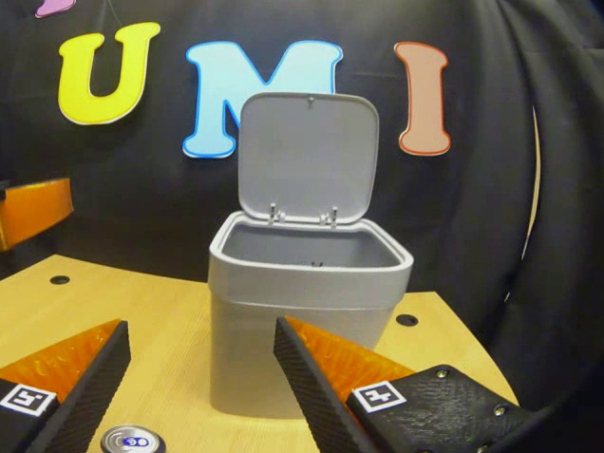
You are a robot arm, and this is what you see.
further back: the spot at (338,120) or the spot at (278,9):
The spot at (278,9)
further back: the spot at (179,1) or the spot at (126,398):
The spot at (179,1)
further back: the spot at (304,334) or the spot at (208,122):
The spot at (208,122)
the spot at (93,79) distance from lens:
51.6 centimetres
